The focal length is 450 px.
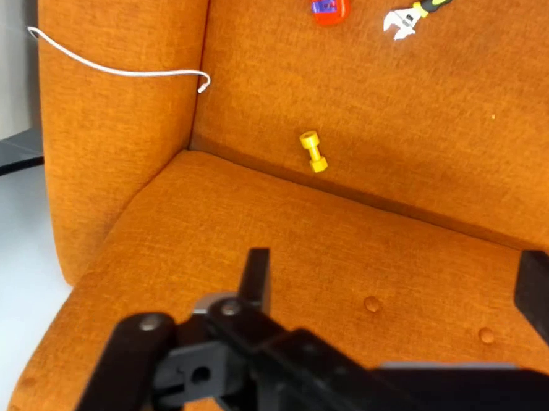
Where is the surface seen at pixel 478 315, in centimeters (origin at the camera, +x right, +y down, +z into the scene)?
(32.2, 17.5, 69.1)

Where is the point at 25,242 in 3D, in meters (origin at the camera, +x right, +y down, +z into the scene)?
(-0.537, 0.082, 1.035)

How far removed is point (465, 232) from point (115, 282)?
62.3cm

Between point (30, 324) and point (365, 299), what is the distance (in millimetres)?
657

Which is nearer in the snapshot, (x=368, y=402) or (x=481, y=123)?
(x=368, y=402)

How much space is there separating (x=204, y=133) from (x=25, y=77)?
0.30 metres

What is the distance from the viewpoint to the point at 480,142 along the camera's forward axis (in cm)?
76.6

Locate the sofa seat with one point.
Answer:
(473, 170)

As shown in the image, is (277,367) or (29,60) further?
(29,60)

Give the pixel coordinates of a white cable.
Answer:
[120,73]

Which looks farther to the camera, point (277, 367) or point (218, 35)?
point (218, 35)

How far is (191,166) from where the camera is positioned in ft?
2.68

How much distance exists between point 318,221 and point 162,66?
0.34 metres

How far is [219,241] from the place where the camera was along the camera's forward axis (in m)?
0.71

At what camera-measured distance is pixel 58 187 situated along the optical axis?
2.630 ft

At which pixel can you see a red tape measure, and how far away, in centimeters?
(329, 5), 69.6 centimeters

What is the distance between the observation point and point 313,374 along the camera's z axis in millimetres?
84

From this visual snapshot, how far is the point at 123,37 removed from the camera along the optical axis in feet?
2.19

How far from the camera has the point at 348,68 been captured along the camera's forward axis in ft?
2.48

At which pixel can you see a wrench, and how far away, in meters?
(420, 11), 0.692 meters

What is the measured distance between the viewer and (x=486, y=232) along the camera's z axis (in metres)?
0.84
